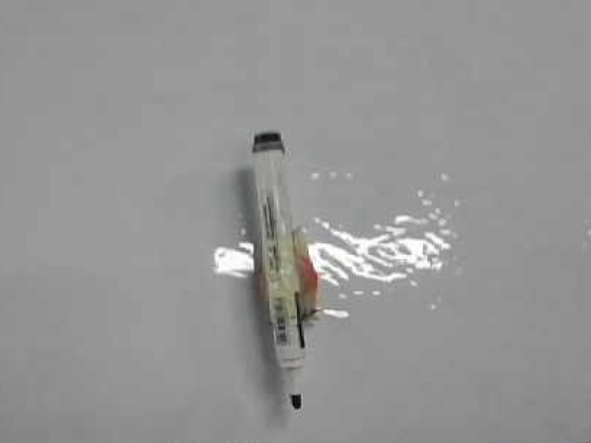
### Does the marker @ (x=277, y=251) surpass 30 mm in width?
No.

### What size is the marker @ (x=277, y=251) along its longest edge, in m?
0.133 m.

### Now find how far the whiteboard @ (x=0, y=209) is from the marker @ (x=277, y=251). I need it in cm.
13.9 cm.

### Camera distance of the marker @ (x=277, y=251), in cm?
34.1 cm.

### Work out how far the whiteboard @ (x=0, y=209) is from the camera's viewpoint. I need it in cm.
35.7 cm.

